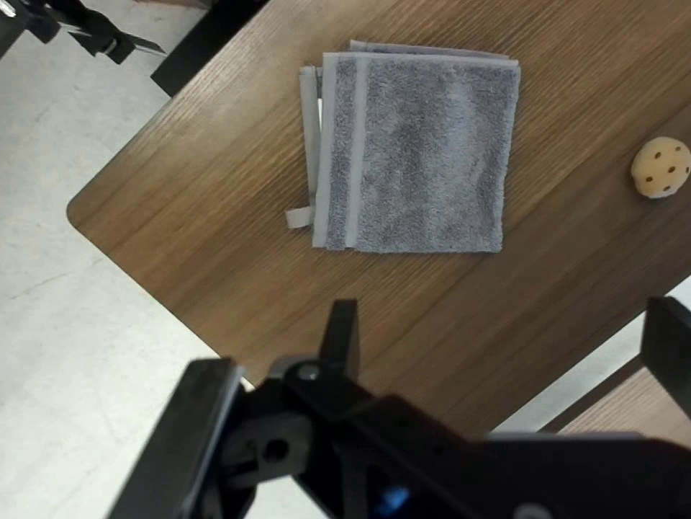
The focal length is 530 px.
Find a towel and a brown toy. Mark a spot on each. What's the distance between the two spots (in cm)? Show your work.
Towel: at (416, 107), depth: about 44.4 cm
Brown toy: at (662, 164), depth: about 46.1 cm
Offset in the image plane: about 22.0 cm
Depth offset = 46.1 - 44.4 = 1.7 cm
Distance = sqrt(offset in the image plane^2 + depth offset^2) = sqrt(22.0^2 + 1.7^2) = 22.1 cm
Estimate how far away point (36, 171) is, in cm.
108.3
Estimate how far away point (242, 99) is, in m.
0.452
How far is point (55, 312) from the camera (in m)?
1.162
